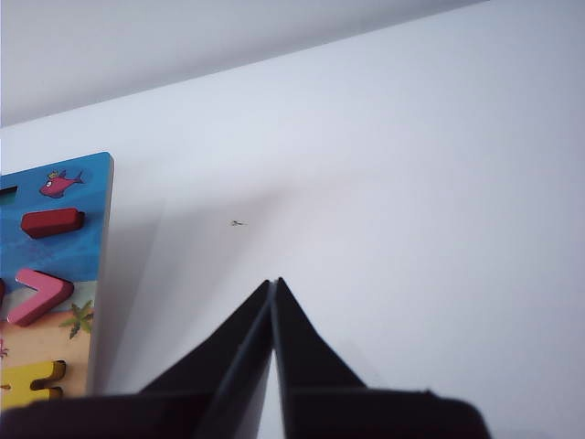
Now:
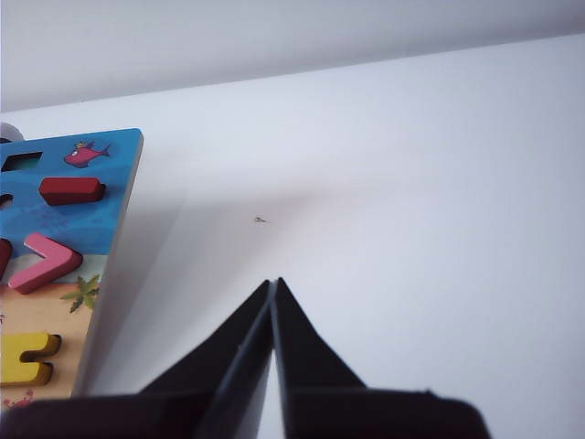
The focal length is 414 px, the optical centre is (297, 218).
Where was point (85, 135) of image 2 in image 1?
[56, 164]
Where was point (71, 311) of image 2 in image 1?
[71, 337]
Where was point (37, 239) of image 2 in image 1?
[28, 273]
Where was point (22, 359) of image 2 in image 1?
[32, 388]
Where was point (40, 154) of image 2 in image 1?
[16, 188]
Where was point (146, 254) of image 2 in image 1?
[133, 270]
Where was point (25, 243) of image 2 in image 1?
[16, 279]
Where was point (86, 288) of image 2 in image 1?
[81, 314]
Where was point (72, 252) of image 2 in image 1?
[63, 282]
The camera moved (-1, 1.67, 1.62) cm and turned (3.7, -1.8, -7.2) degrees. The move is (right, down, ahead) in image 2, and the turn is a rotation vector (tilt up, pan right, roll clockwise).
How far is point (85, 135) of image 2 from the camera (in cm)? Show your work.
In image 1: (56, 164)
Lens distortion: small
Corrected for the turn = (56, 164) rotated by (-3.7, 1.8, 7.2) degrees = (82, 163)
Disparity in y = 163 - 135 = 28 px
Pixels from centre = 163 - 218 = -55 px
Depth = (focal length * move down - pixels from centre * move ahead) / disparity = (414 * 1.67 - (-55) * 1.62) / 28 = (691.38 - (-89.1)) / 28 = 780.48 / 28 = 27.9 cm
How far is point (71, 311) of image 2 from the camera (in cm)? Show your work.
In image 1: (71, 337)
Lens distortion: small
Corrected for the turn = (71, 337) rotated by (-3.7, 1.8, 7.2) degrees = (69, 335)
Disparity in y = 335 - 311 = 24 px
Pixels from centre = 335 - 218 = 117 px
Depth = (focal length * move down - pixels from centre * move ahead) / disparity = (414 * 1.67 - 117 * 1.62) / 24 = (691.38 - 189.54) / 24 = 501.84 / 24 = 20.9 cm
